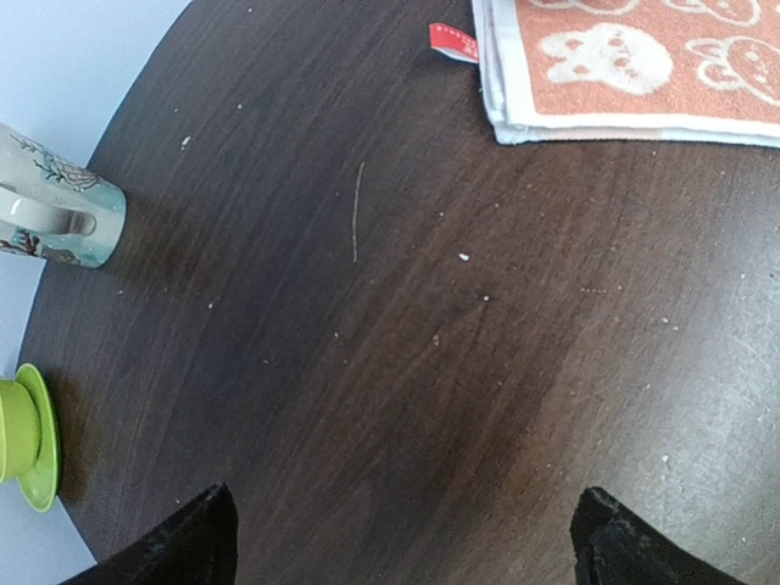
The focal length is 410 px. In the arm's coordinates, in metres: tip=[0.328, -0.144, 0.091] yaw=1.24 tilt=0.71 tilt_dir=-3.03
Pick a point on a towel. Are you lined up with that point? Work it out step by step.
Towel: pixel (573, 70)
Where the gripper would land, going straight down: (469, 463)
Error right in the picture ~ 0.063 m
Error up in the picture ~ 0.176 m
Picture right, in the arm's axes = (cos(yaw), sin(yaw)) = (cos(1.24), sin(1.24)) = (0.325, 0.946)
Picture up, in the arm's axes = (-sin(yaw), cos(yaw)) = (-0.946, 0.325)
Move = error right * picture right + error up * picture up = 0.063 * (0.325, 0.946) + 0.176 * (-0.946, 0.325) = (-0.146, 0.117) m
Goal = tip + move = (0.328, -0.144) + (-0.146, 0.117) = (0.182, -0.027) m
Length of the move = sqrt((-0.146)**2 + 0.117**2) = 0.187 m
Lined up (within 0.02 m)? 0.187 >= 0.02, so no
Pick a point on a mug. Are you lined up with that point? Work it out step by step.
Mug: pixel (63, 213)
Where the gripper would land, going straight down: (469, 463)
Error right in the picture ~ -0.266 m
Error up in the picture ~ 0.141 m
Picture right, in the arm's axes = (cos(yaw), sin(yaw)) = (cos(1.24), sin(1.24)) = (0.325, 0.946)
Picture up, in the arm's axes = (-sin(yaw), cos(yaw)) = (-0.946, 0.325)
Move = error right * picture right + error up * picture up = -0.266 * (0.325, 0.946) + 0.141 * (-0.946, 0.325) = (-0.220, -0.206) m
Goal = tip + move = (0.328, -0.144) + (-0.220, -0.206) = (0.108, -0.350) m
Length of the move = sqrt((-0.220)**2 + (-0.206)**2) = 0.301 m
Lined up (within 0.02 m)? 0.301 >= 0.02, so no
